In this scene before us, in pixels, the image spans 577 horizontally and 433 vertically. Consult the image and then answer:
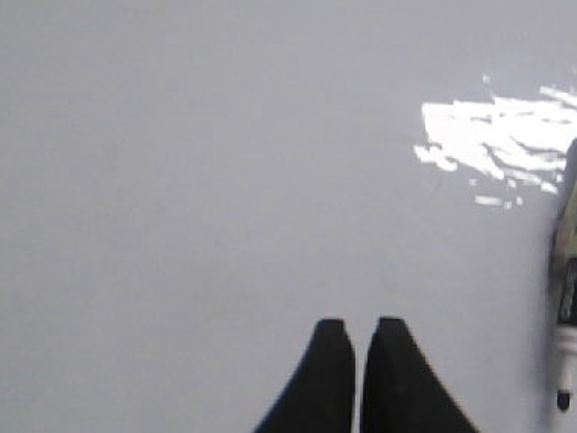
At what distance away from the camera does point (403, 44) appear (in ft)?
1.18

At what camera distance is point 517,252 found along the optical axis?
31.8cm

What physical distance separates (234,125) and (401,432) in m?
0.28

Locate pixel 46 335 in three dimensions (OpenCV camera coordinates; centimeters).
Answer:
(-9.7, 4.7, 32.1)

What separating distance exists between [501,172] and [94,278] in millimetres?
183

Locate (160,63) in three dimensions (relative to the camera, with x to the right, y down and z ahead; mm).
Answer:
(-62, -74, 366)

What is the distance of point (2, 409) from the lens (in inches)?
12.28

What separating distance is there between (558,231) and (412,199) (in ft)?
0.21

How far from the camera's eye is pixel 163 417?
30.6 centimetres

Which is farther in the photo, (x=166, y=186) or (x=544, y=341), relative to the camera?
(x=166, y=186)

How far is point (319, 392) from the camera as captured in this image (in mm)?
91

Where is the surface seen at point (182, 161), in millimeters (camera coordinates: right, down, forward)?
(-48, -25, 345)

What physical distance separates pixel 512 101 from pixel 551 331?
0.11 metres

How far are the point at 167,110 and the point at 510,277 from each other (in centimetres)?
17.4

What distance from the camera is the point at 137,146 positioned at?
0.35m

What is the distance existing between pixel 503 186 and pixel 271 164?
106 mm

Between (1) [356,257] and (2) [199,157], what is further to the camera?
(2) [199,157]

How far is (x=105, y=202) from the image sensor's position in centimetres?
34.1

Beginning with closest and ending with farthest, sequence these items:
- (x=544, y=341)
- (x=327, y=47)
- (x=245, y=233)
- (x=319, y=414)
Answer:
(x=319, y=414) < (x=544, y=341) < (x=245, y=233) < (x=327, y=47)

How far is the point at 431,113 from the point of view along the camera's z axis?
34.5 centimetres

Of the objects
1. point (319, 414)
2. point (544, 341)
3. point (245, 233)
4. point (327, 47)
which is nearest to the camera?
point (319, 414)

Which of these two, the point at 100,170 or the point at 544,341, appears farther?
the point at 100,170

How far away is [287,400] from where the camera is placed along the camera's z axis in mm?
91
